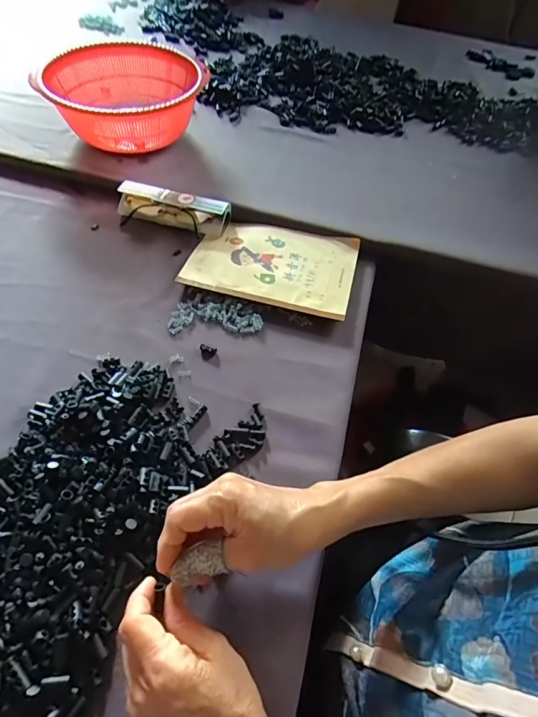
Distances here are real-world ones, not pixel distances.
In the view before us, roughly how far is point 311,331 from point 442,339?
357 mm

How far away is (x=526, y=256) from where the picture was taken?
0.873m

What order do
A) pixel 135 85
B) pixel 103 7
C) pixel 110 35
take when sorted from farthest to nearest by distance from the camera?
pixel 103 7, pixel 110 35, pixel 135 85

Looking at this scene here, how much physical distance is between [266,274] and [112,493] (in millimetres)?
309

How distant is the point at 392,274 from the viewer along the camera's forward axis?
596 millimetres

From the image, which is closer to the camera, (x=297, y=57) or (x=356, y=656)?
(x=356, y=656)

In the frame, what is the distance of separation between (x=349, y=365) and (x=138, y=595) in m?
0.300

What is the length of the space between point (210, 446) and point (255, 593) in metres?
0.132

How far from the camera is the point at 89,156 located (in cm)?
64.4

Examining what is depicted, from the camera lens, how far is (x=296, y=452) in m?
0.412

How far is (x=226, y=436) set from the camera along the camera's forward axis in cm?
40.9

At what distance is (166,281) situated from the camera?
52.3 cm

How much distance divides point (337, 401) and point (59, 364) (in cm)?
30.2

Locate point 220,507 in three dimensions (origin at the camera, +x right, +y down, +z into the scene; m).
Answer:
(-0.033, 0.101, 0.284)

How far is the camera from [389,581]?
1.194 feet

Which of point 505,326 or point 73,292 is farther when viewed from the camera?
point 505,326

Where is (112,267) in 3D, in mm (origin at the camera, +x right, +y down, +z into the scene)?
(-202, -117, 539)

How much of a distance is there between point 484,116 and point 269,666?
0.935 metres

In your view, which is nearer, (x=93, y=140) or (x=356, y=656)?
(x=356, y=656)

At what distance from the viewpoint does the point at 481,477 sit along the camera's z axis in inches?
13.00

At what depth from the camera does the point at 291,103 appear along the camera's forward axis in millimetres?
780

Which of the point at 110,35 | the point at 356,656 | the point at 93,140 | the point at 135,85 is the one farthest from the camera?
the point at 110,35

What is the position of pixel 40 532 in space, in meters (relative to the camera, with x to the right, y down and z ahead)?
(-0.181, 0.138, 0.332)
